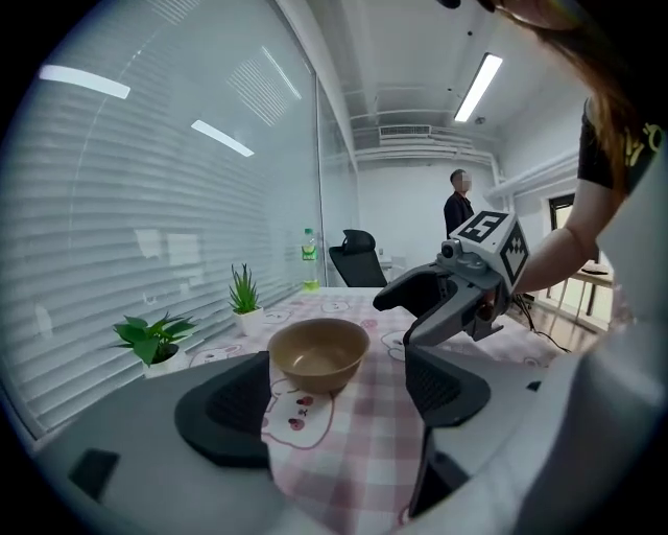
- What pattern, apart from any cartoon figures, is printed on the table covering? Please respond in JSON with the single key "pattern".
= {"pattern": "checked"}
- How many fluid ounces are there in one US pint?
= 16 US fluid ounces
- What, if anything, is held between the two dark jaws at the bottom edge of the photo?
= Nothing is held.
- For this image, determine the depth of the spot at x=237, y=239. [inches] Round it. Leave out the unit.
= 14
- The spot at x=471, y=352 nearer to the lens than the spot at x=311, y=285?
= Yes
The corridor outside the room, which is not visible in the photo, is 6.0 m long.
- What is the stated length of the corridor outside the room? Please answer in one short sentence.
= The corridor is stated to be 6.0 m long.
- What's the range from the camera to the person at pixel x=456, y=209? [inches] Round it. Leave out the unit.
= 49
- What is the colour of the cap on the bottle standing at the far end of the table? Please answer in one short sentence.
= The cap of the bottle is green.
